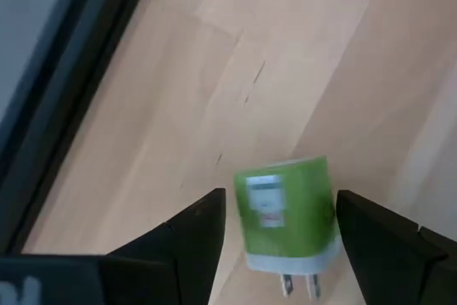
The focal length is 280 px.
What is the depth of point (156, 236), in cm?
6.6
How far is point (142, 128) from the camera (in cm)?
12.7
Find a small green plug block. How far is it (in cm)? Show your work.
Location: (285, 211)
Endpoints: (279, 163), (297, 275)
Size in the image = √((297 - 279)² + (275 - 163)²) = 113 px
True size ≈ 4.0 cm
Distance from the camera = focal length × true size / size in the image = 280 × 4.0 / 113 = 9.9 cm
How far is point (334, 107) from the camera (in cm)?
12.3
